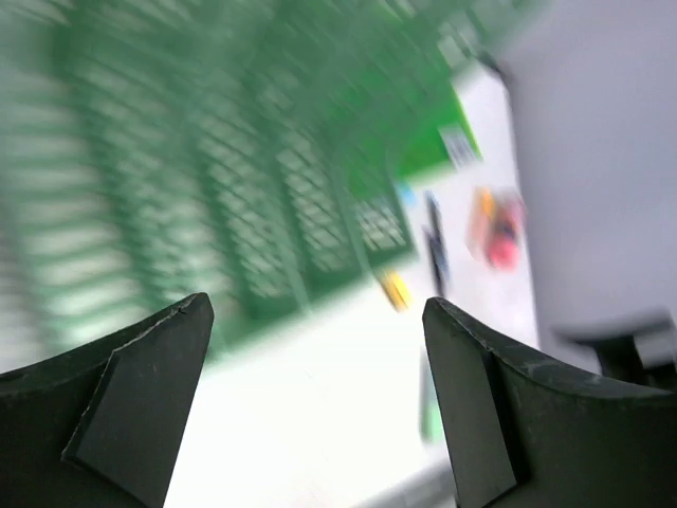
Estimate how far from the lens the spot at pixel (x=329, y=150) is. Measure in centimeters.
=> 48.2 cm
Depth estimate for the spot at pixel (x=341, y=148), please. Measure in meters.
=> 0.470 m
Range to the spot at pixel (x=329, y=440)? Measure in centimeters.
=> 45.0 cm
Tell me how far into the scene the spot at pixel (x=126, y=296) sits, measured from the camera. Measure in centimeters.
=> 33.2 cm
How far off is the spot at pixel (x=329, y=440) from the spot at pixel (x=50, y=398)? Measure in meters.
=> 0.424 m
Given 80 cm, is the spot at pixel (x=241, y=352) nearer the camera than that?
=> yes
